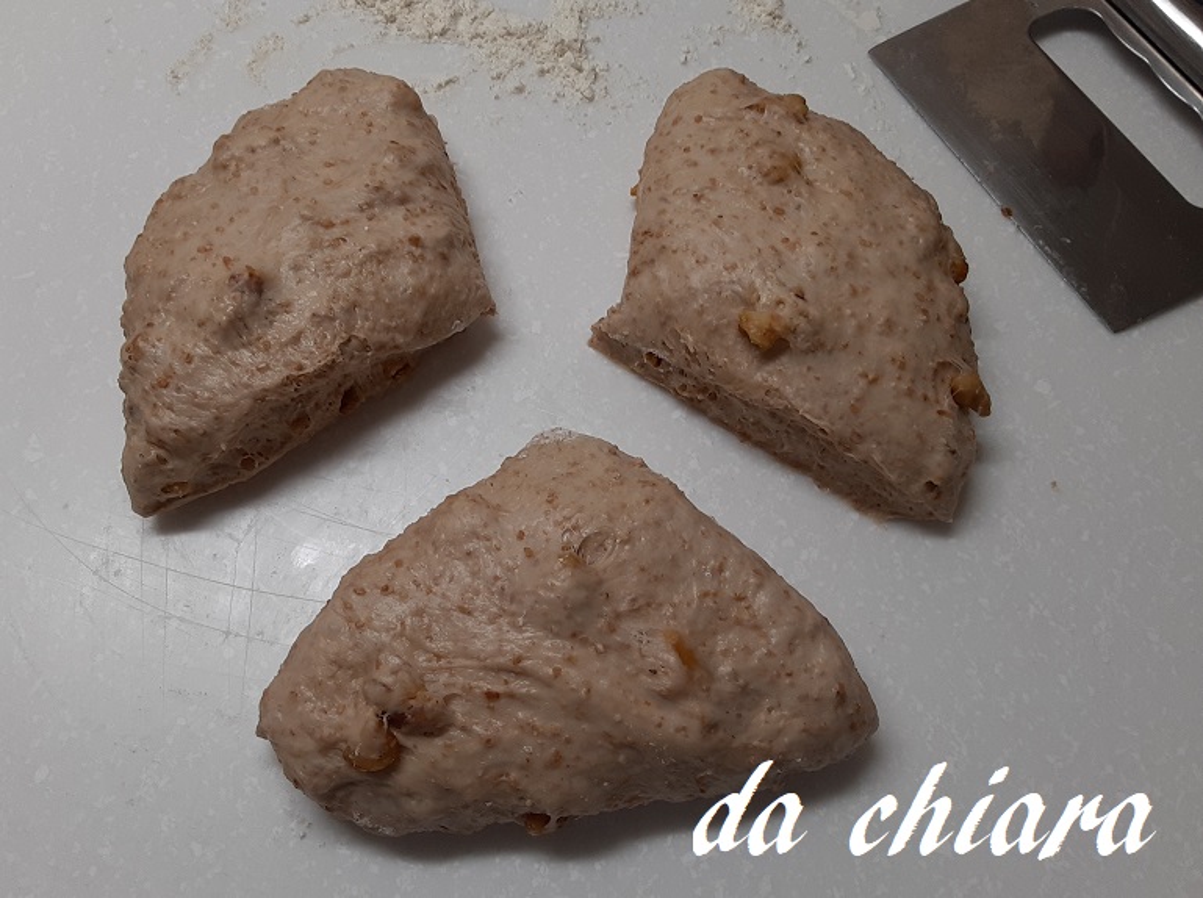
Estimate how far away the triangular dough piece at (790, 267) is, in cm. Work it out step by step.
Edges: (630, 190), (988, 400)
Physical size ≈ 13.0 cm
Size in the image = √((988 - 630)² + (400 - 190)²) = 415 px
Focal length ≈ 940 px
Depth = focal length × physical size / size in the image = 940 × 13.0 / 415 = 29.4 cm
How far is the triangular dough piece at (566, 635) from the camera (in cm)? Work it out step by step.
Edges: (260, 701), (876, 705)
Physical size ≈ 16.1 cm
Size in the image = √((876 - 260)² + (705 - 701)²) = 616 px
Depth = focal length × physical size / size in the image = 940 × 16.1 / 616 = 24.6 cm
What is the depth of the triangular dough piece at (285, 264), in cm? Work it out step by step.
Edges: (118, 385), (449, 157)
Physical size ≈ 12.6 cm
Size in the image = √((449 - 118)² + (385 - 157)²) = 402 px
Depth = focal length × physical size / size in the image = 940 × 12.6 / 402 = 29.5 cm
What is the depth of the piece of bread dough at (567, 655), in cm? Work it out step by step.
Edges: (259, 702), (875, 702)
Physical size ≈ 16.1 cm
Size in the image = 875 - 259 = 616 px
Depth = focal length × physical size / size in the image = 940 × 16.1 / 616 = 24.6 cm
